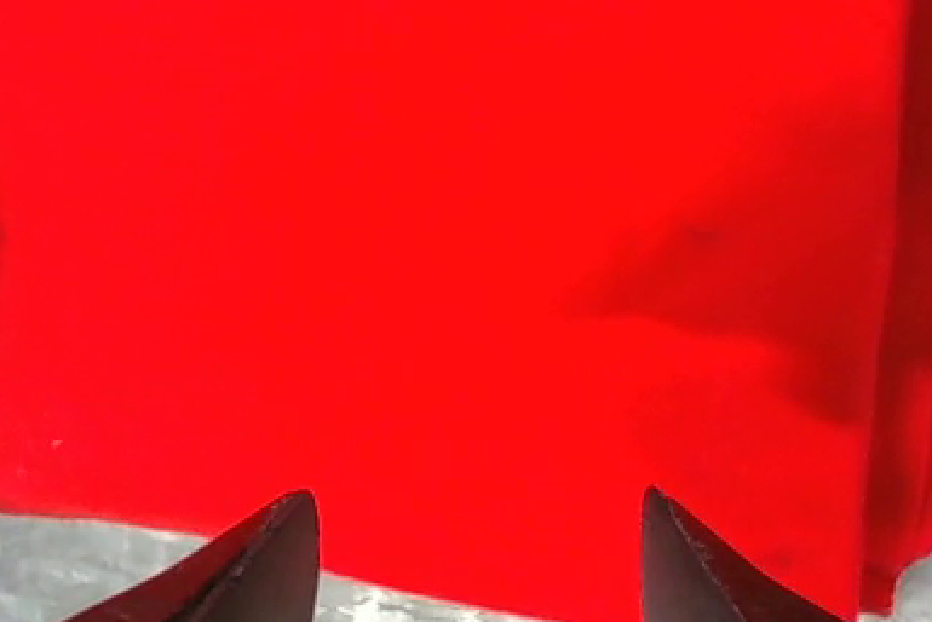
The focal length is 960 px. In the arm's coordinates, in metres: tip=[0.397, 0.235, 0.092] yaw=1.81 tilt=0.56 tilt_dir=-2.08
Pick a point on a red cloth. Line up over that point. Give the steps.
Red cloth: pixel (422, 173)
Going straight down, the gripper lands at: (590, 376)
Error right in the image ~ -0.034 m
Error up in the image ~ 0.038 m
Image right, in the arm's axes = (cos(yaw), sin(yaw)) = (cos(1.81), sin(1.81)) = (-0.237, 0.972)
Image up, in the arm's axes = (-sin(yaw), cos(yaw)) = (-0.972, -0.237)
Move = error right * image right + error up * image up = -0.034 * (-0.237, 0.972) + 0.038 * (-0.972, -0.237) = (-0.029, -0.042) m
Target = tip + move = (0.397, 0.235) + (-0.029, -0.042) = (0.368, 0.193) m
Distance to move = sqrt((-0.029)**2 + (-0.042)**2) = 0.051 m
Lined up already (within 0.02 m)? 0.051 >= 0.02, so no
